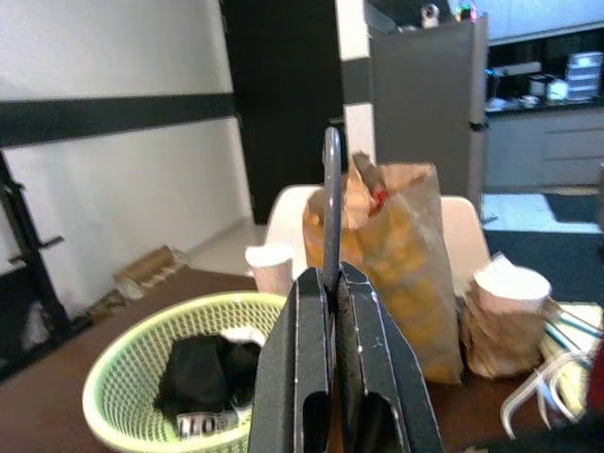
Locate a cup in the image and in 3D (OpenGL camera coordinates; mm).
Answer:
(269, 265), at (-70, -79, -724)

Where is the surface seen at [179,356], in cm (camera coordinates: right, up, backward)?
(-17.2, -18.0, -52.0)

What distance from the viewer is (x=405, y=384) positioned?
0.224 feet

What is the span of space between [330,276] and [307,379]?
32 mm

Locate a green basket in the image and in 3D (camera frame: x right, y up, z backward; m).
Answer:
(114,378), at (-0.254, -0.205, -0.505)

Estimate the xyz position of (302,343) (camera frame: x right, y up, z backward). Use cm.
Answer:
(-0.1, -2.4, -7.5)

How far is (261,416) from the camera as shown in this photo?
0.065 metres

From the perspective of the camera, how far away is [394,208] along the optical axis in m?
0.454

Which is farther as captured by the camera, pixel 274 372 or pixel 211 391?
pixel 211 391

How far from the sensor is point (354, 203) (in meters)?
0.538

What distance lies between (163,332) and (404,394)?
23.95 inches

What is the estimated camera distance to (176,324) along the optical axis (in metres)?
0.619

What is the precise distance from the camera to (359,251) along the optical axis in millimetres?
445

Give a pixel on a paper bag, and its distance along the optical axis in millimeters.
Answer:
(396, 256), 454 millimeters

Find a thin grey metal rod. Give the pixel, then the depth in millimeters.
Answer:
[330,189], 104 millimeters

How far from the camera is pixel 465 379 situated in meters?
0.515

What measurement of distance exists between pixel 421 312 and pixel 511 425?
0.516 feet

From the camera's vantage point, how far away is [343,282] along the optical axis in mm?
93

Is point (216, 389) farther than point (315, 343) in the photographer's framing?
Yes

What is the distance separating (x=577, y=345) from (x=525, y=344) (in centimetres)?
11.5
